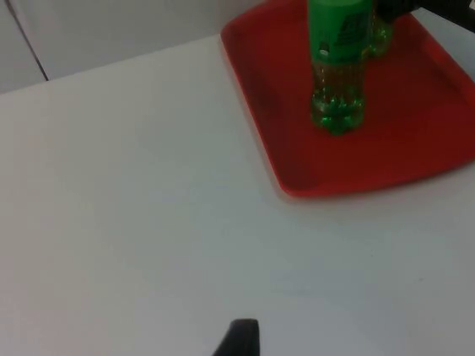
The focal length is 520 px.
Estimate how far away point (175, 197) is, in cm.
54.9
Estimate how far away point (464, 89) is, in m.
0.61
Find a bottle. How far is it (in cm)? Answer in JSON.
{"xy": [340, 23], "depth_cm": 47.4}
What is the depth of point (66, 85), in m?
0.70
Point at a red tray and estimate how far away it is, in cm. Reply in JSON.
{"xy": [430, 122], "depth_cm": 58.2}
